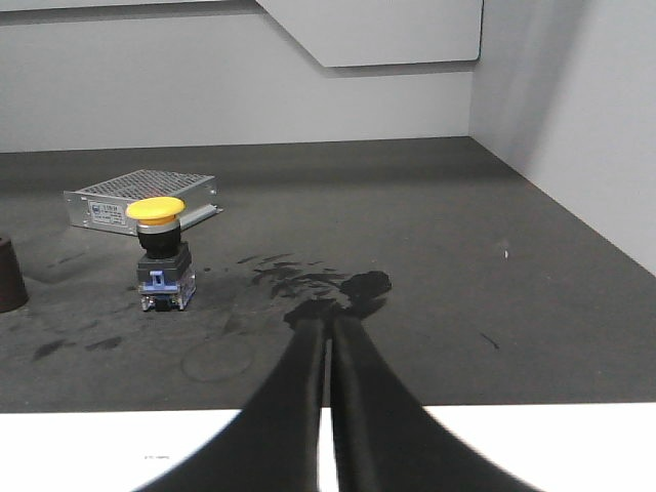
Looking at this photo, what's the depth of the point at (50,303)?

Approximately 15.3 in.

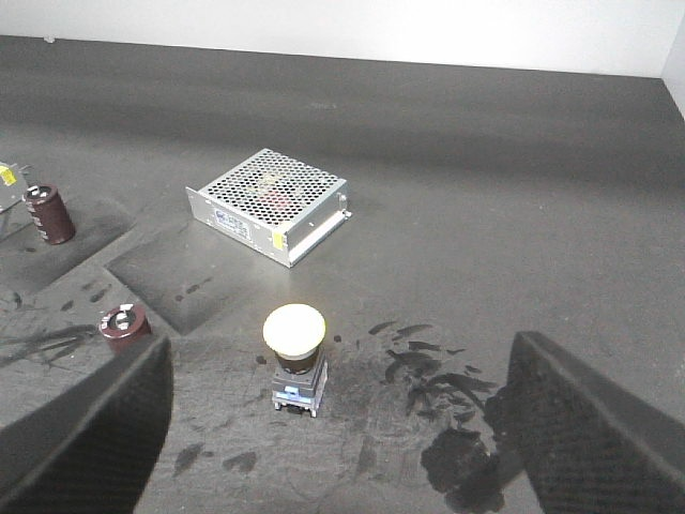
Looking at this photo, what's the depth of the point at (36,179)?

Approximately 23.6 in.

